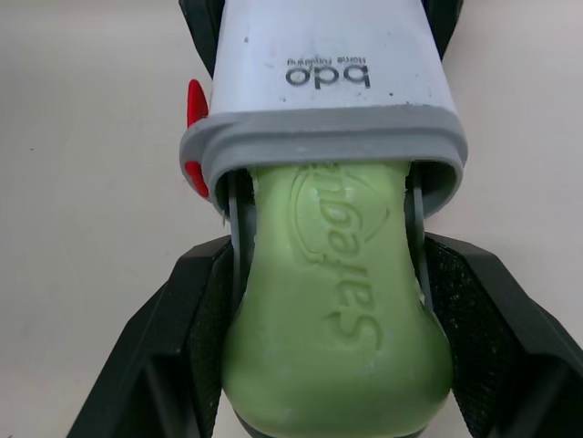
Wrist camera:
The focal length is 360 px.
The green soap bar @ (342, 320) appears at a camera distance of 69 millimeters.
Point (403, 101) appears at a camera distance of 81 millimeters.
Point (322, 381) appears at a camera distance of 67 millimeters.
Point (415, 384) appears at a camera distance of 68 millimeters.
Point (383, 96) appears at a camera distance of 82 millimeters.
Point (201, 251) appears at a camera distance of 85 millimeters.
